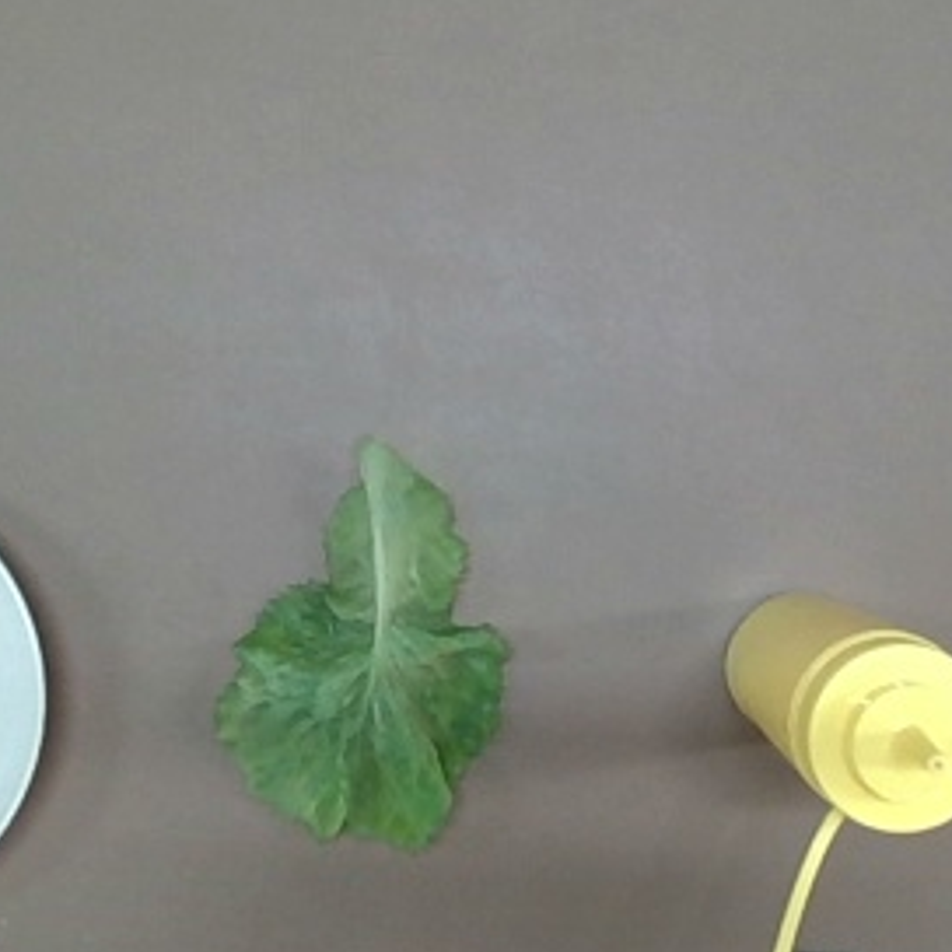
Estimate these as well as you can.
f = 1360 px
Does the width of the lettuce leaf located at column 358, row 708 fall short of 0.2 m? yes
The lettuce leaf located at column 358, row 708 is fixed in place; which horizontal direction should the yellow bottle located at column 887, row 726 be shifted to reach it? left
